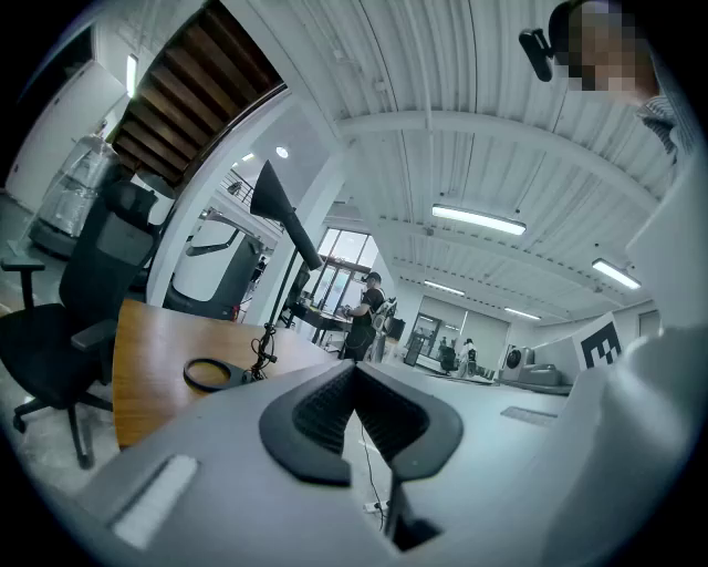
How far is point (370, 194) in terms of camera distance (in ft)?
8.802

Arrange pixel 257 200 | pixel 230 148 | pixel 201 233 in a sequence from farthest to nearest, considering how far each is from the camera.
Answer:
pixel 201 233 > pixel 230 148 > pixel 257 200

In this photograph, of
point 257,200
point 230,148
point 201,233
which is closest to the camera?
point 257,200

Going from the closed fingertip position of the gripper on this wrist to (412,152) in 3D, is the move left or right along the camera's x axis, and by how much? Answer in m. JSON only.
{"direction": "right", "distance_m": 0.681}

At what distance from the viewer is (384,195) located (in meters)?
2.618

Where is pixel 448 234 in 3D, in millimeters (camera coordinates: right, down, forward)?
(1700, -850, 2739)

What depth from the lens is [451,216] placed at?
1885 millimetres

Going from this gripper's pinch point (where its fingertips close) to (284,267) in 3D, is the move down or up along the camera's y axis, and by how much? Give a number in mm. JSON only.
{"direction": "up", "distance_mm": 183}

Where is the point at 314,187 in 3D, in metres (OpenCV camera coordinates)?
(-0.448, -1.048, 1.705)

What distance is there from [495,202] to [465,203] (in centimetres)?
42.0

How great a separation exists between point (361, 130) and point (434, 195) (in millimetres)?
1381

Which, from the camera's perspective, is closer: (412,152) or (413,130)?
(413,130)

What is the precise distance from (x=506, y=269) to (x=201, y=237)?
5.061 m

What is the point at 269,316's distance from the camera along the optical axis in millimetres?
1494

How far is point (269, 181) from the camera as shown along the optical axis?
351 millimetres

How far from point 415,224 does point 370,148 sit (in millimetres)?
1646

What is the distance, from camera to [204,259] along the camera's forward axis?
1235 mm

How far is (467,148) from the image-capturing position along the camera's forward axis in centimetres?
130.7

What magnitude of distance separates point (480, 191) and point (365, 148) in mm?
1599

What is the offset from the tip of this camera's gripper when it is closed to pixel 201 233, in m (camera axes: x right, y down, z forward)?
(-1.487, -0.518, 1.142)

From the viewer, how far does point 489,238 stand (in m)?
2.417

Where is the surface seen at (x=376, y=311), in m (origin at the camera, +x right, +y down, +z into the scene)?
(0.237, 0.331, 1.774)

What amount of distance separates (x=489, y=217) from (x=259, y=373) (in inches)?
96.09

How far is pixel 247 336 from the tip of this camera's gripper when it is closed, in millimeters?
865

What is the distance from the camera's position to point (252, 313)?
4.787ft

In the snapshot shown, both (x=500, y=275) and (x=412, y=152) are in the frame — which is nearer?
(x=412, y=152)
